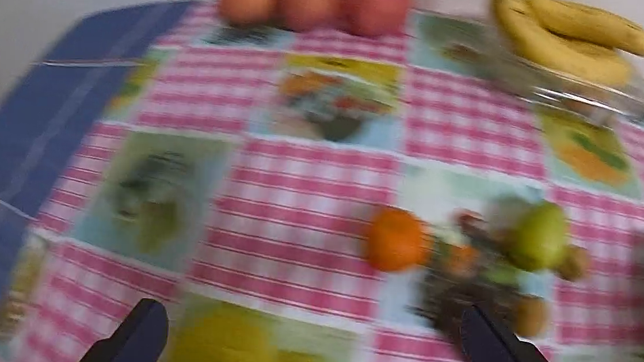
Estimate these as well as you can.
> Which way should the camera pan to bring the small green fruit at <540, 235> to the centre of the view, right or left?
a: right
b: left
a
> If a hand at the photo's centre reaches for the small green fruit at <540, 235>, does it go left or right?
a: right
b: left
a
